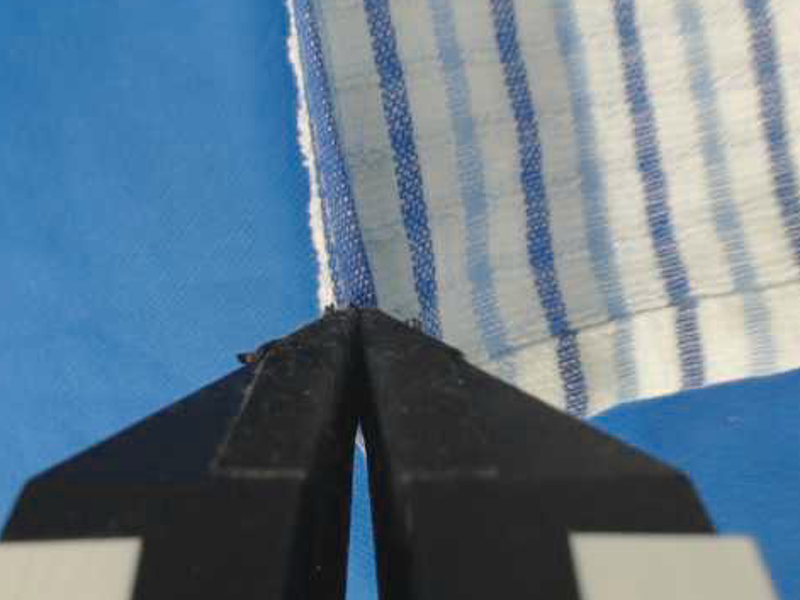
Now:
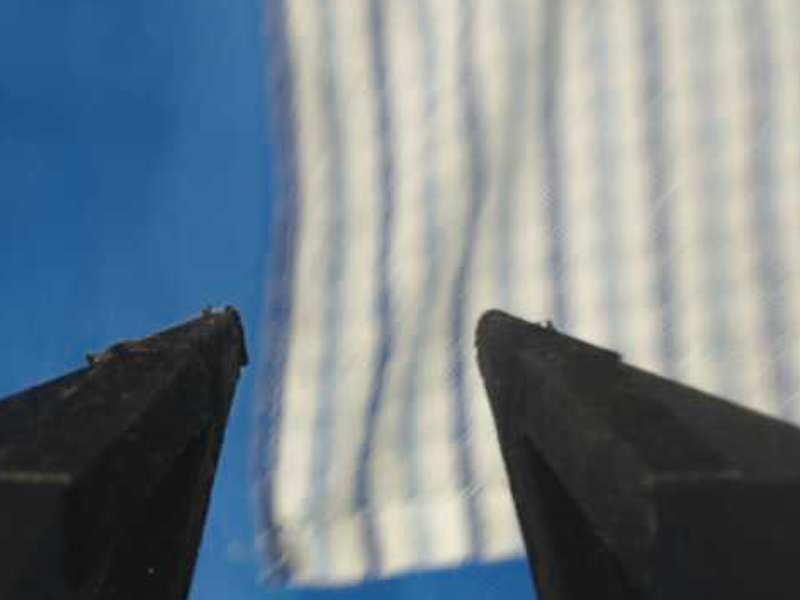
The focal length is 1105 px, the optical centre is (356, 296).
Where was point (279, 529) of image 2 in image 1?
hidden
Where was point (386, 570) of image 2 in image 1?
hidden
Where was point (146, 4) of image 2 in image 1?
out of view
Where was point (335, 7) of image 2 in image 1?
out of view
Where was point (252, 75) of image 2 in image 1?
out of view
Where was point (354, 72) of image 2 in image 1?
out of view
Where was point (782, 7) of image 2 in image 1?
out of view
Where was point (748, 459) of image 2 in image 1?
on the gripper
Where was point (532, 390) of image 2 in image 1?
on the gripper
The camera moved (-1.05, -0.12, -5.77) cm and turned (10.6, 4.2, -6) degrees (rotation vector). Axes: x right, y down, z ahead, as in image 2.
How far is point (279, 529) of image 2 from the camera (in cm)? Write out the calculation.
In image 1: hidden, so can't triangulate
Depth ~ 29.2 cm
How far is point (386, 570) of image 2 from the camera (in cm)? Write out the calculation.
In image 1: hidden, so can't triangulate
Depth ~ 28.8 cm
